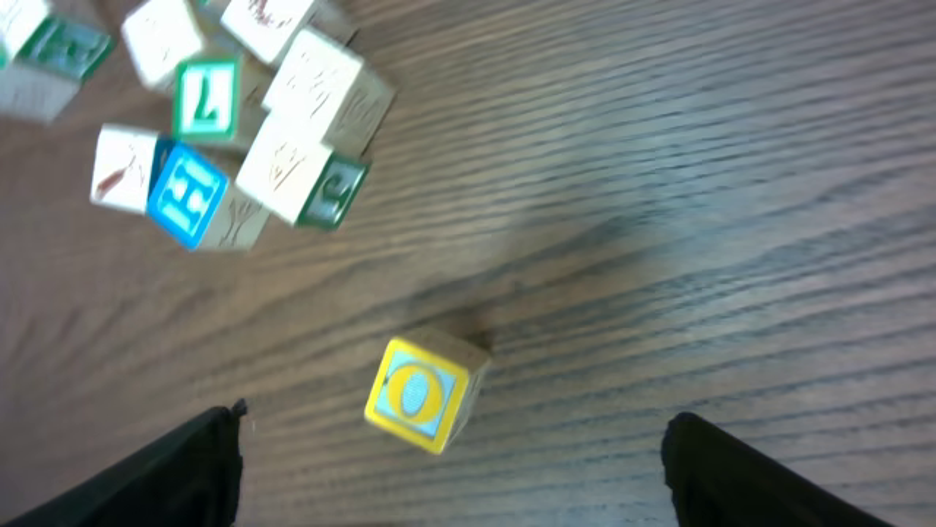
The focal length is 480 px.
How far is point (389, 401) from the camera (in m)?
0.155
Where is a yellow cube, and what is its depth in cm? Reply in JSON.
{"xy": [433, 366], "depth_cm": 15.1}
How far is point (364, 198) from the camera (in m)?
0.192
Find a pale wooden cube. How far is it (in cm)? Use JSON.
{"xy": [329, 92], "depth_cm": 16.2}
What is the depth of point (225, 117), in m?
0.175
